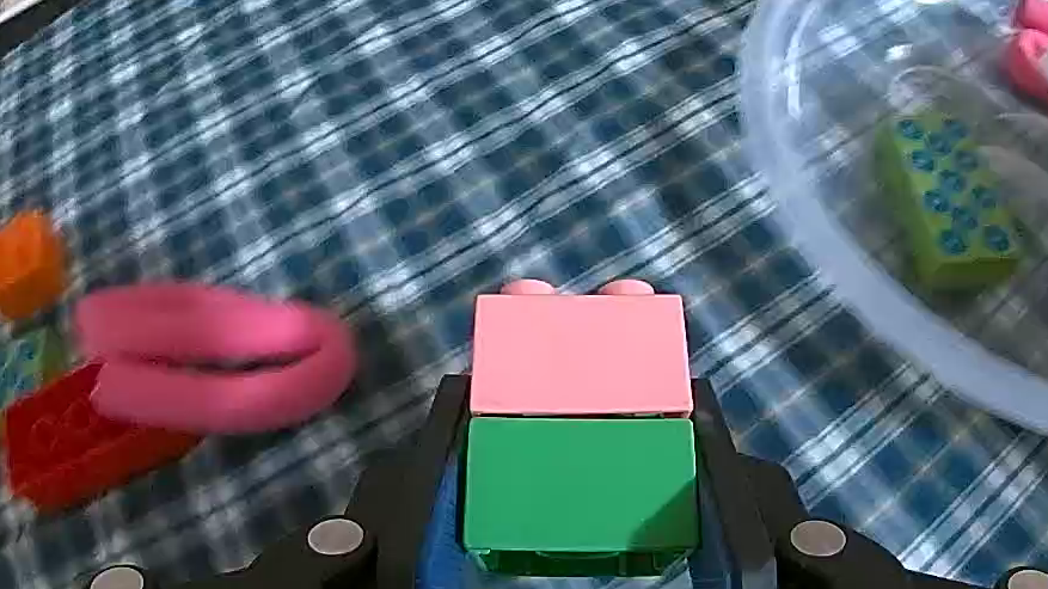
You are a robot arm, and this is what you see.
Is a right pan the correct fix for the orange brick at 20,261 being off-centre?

no

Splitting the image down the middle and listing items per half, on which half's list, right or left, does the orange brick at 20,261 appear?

left

